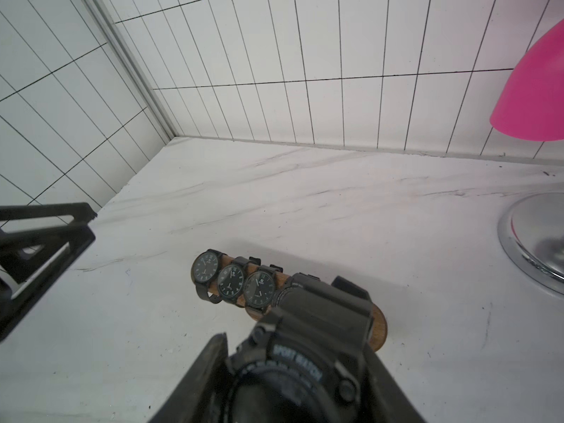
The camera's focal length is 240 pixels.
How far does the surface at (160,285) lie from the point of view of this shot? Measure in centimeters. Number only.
43.5
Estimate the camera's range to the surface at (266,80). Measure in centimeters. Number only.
53.7
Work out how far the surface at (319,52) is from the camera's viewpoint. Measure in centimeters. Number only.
44.7
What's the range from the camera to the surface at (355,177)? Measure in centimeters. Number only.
48.7
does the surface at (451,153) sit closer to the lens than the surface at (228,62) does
Yes
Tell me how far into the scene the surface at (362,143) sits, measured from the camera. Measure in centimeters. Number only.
53.8
